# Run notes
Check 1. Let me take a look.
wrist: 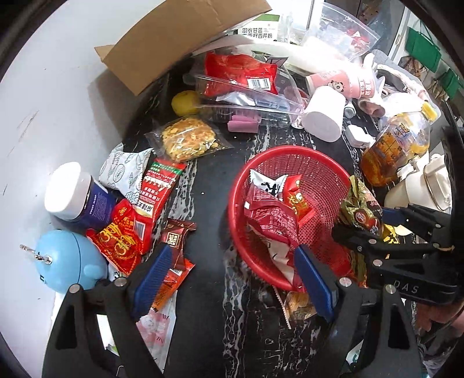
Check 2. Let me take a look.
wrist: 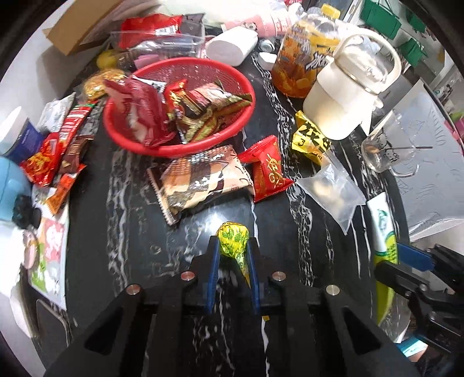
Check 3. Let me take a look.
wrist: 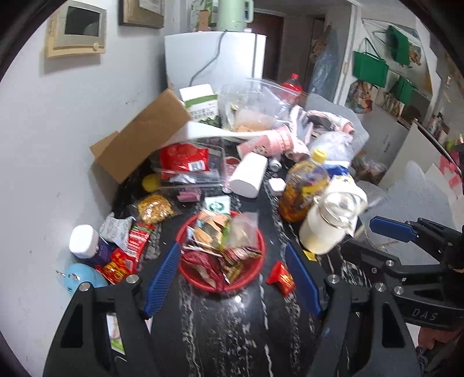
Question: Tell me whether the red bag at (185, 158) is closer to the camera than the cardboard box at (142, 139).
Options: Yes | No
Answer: No

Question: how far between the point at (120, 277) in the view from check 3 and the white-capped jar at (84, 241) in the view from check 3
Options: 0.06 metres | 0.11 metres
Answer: 0.11 metres

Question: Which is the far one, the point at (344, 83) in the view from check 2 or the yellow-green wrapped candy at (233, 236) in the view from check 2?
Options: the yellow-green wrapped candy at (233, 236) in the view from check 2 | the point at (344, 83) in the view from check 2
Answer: the point at (344, 83) in the view from check 2

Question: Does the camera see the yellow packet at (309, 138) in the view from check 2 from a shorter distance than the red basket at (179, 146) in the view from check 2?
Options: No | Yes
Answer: No

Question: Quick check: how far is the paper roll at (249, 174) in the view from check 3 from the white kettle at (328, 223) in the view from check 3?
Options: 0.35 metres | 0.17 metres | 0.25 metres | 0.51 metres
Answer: 0.25 metres

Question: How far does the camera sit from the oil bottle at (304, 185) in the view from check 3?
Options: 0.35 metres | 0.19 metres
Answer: 0.35 metres

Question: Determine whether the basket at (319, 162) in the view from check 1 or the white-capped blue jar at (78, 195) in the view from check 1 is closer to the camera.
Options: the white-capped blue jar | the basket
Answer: the white-capped blue jar

